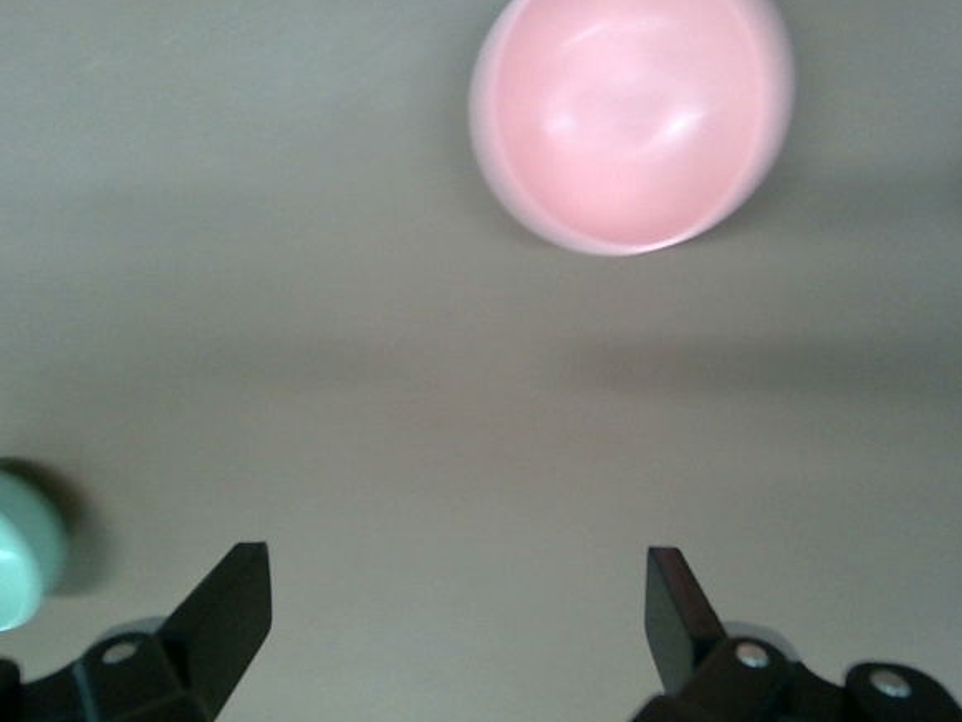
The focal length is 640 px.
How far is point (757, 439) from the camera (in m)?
0.40
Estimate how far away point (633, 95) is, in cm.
33.6
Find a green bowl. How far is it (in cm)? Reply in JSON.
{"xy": [19, 530], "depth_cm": 46.1}
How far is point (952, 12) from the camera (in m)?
0.31
